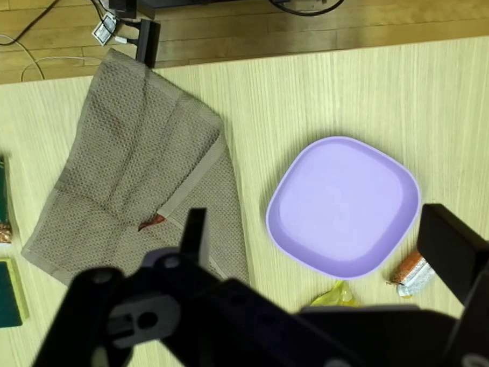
After spinning the image a half circle, would the taupe towel at pixel (149, 164) lie right or left of centre?

right

Which side of centre would the purple plate at pixel (345, 202) appear on in a copy of this photo wrongly mirrored left-to-right once, left or right?

left

